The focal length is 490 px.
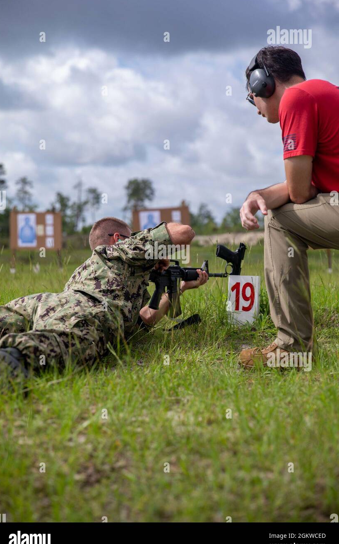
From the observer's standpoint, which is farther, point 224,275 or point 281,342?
point 224,275

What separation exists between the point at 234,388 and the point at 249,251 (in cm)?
166

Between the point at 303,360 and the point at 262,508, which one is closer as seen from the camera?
the point at 262,508

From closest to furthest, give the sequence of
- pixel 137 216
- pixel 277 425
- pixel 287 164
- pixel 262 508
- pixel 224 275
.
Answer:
pixel 262 508 → pixel 277 425 → pixel 287 164 → pixel 224 275 → pixel 137 216

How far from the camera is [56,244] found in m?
16.4

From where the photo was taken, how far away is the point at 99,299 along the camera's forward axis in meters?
2.67

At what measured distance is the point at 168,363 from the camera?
8.57 feet

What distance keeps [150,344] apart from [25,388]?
102 cm

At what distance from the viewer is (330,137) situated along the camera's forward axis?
2.39m

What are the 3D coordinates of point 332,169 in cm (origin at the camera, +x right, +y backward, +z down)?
(82, -247, -52)

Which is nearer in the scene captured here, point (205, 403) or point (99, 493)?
point (99, 493)

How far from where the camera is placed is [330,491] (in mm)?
1447

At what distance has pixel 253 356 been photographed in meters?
2.60

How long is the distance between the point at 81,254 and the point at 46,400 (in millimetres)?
2740

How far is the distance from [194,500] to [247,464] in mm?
220

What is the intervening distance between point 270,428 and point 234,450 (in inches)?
6.7

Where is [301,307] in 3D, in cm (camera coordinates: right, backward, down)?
(68, -253, 18)

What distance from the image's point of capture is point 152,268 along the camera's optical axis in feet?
9.67

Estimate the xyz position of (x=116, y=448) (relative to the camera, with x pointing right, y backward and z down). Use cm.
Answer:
(-18, -172, 62)

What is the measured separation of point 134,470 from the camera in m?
1.59

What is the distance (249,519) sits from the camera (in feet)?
4.60

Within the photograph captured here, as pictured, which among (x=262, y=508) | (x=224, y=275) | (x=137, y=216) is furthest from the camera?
(x=137, y=216)
